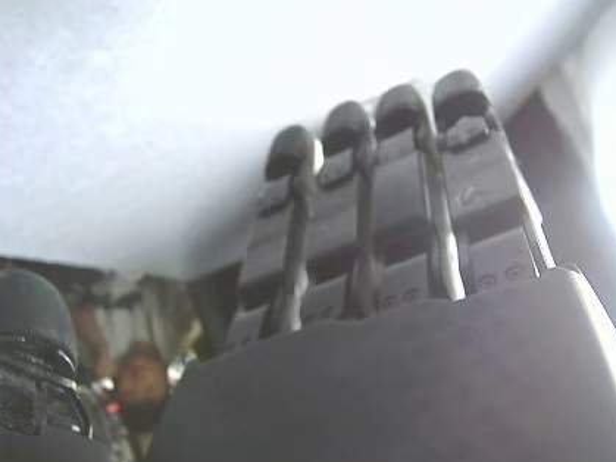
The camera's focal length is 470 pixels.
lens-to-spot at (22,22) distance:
7.3 in
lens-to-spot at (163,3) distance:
8.1 in
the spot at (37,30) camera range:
7.5 in
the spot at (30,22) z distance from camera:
7.3 in
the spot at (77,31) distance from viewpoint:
7.9 in
